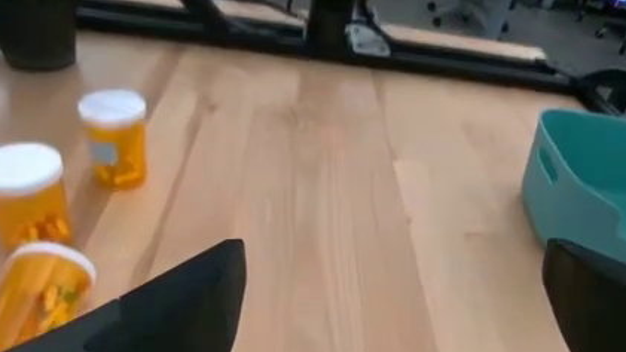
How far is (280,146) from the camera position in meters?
0.46

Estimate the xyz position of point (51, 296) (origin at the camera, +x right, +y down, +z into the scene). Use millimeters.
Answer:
(-142, 66, 273)

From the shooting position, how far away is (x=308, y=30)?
61.8cm

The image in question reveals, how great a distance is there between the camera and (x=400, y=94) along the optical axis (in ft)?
1.92

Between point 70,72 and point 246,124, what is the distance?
0.20m

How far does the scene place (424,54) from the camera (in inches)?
26.22

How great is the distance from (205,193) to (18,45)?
0.26m

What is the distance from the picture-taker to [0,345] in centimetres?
23.7

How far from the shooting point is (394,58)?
62.9 centimetres

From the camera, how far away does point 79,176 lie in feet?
1.28

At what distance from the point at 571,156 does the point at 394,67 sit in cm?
26.9

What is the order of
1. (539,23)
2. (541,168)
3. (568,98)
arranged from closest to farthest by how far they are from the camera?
1. (541,168)
2. (568,98)
3. (539,23)

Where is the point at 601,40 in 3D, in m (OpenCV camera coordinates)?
(2.322, -1.090, 3.688)

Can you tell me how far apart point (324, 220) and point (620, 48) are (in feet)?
13.17

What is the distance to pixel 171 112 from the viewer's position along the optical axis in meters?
0.48

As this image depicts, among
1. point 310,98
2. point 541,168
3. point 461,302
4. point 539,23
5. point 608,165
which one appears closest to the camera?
point 461,302

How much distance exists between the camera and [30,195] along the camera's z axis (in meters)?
0.29

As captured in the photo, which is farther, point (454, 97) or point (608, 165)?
point (454, 97)

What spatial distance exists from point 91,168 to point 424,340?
0.947 feet

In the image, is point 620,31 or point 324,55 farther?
point 620,31

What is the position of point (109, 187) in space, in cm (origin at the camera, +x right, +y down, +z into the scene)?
(-15.6, 0.9, 38.3)

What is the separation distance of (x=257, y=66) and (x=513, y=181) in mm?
327

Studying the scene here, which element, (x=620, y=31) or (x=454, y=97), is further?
(x=620, y=31)
